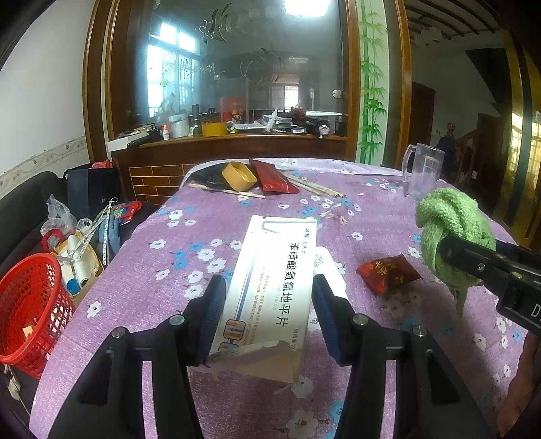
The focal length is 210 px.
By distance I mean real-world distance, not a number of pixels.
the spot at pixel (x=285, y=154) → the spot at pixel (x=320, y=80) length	422 millimetres
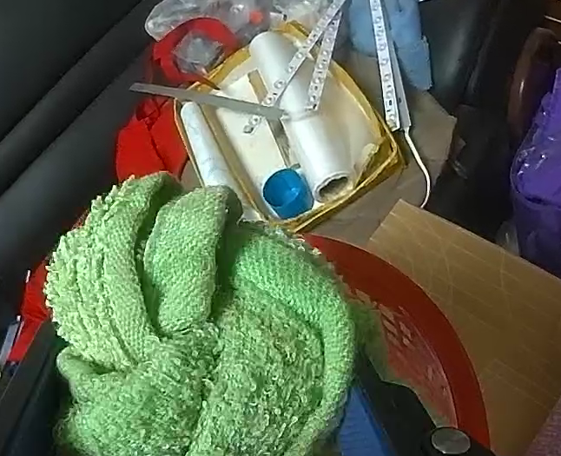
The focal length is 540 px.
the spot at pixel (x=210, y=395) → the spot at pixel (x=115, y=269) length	31 millimetres
